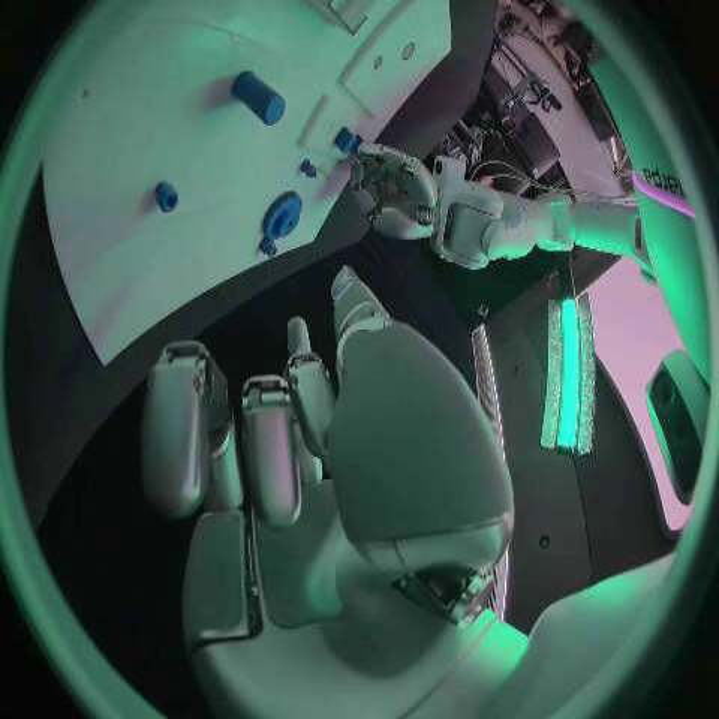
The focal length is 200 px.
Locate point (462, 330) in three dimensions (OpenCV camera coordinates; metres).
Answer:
(1.565, -0.334, 2.667)

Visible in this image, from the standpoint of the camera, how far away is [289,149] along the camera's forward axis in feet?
0.509

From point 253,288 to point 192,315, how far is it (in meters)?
0.137

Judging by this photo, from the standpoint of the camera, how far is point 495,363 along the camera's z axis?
2378 millimetres

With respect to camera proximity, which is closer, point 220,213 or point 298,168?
point 220,213

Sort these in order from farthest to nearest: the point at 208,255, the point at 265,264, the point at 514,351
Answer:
1. the point at 514,351
2. the point at 265,264
3. the point at 208,255

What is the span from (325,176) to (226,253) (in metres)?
0.163

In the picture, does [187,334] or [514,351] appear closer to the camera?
[187,334]

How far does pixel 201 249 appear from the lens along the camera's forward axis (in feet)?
0.512

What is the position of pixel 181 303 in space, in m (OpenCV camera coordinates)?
(-0.196, -0.051, 0.178)

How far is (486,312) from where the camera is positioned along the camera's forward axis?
2.729 meters

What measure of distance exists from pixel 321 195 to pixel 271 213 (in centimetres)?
11.1

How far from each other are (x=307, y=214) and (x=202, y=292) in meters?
0.189

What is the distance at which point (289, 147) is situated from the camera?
0.154 meters

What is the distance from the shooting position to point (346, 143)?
18.3 cm

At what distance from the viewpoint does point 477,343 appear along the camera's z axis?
8.884 ft

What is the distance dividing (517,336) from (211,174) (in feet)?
10.361

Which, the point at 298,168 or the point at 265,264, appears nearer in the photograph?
the point at 298,168

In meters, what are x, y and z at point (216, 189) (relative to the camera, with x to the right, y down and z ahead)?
(-0.115, -0.113, 0.123)

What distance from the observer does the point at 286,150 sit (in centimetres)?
15.4

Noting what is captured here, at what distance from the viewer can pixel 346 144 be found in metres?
0.184

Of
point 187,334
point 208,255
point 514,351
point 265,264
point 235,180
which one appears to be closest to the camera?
point 235,180

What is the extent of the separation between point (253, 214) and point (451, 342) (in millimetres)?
2492
